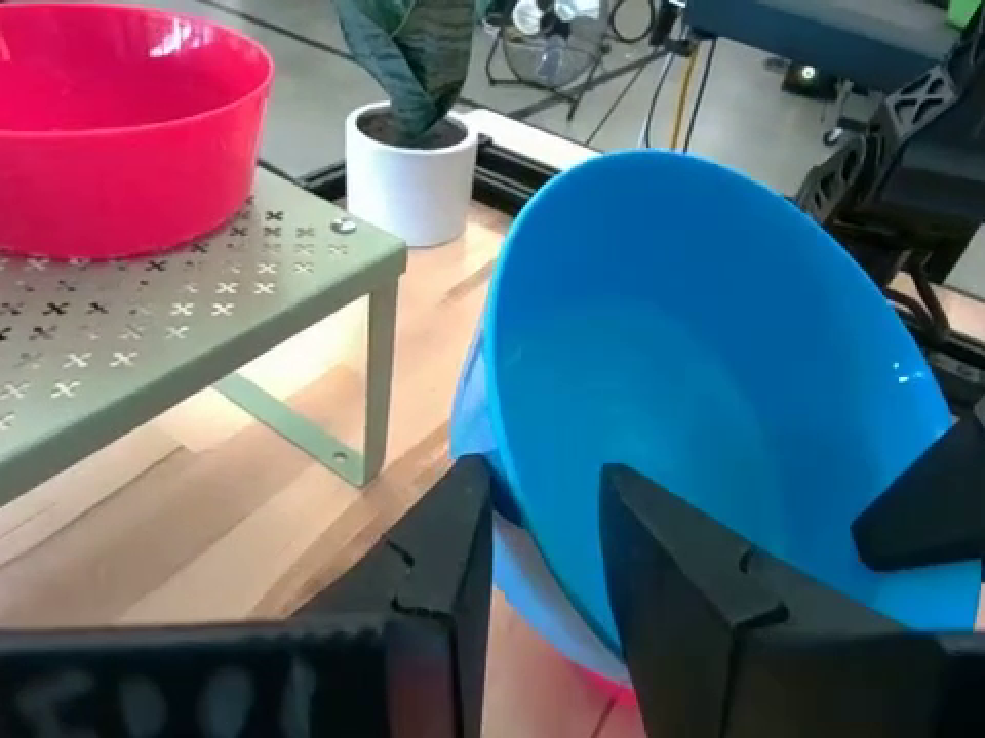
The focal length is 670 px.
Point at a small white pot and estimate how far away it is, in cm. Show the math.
Position in the image: (409, 183)
Edge pixels: (348, 169), (471, 183)
Apparent size = sqrt((471 - 348)^2 + (183 - 169)^2) = 124 px
Actual size ≈ 9.0 cm
Depth = focal length * actual size / apparent size = 670 * 9.0 / 124 = 48.6 cm
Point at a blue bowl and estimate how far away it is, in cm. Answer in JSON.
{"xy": [696, 355], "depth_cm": 19.3}
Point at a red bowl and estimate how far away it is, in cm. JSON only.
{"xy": [66, 115], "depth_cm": 25.1}
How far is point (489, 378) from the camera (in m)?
0.109
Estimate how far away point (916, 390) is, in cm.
17.1
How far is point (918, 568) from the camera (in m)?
0.150
